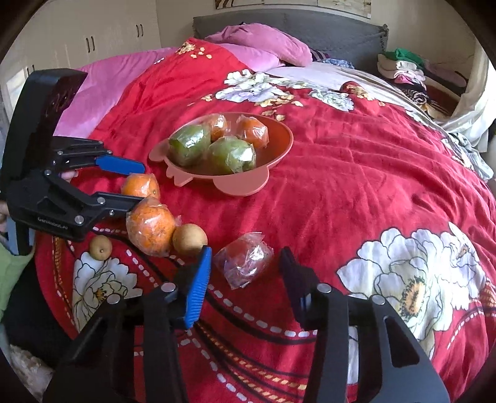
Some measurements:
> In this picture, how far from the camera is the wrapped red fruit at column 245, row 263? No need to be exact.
0.10 m
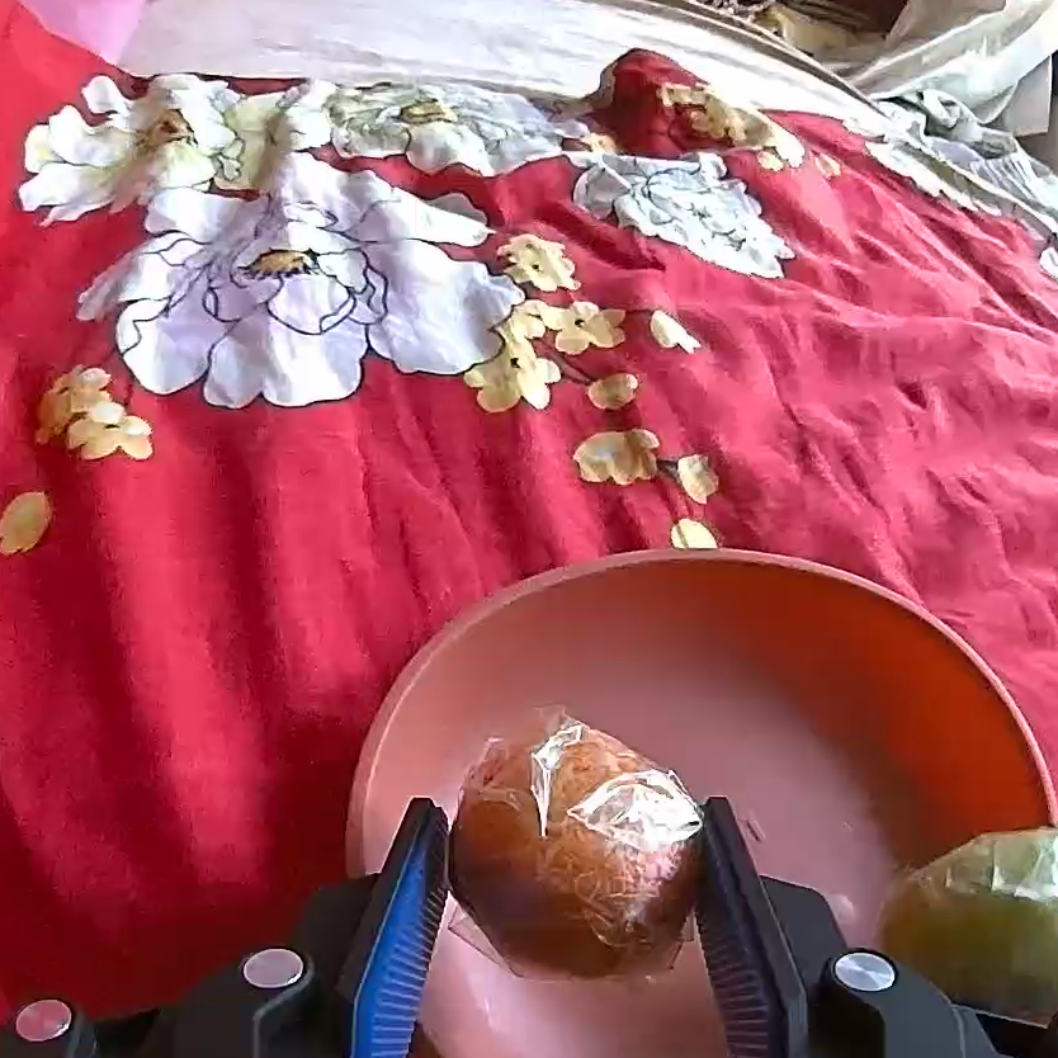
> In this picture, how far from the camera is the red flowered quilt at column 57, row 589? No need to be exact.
0.15 m
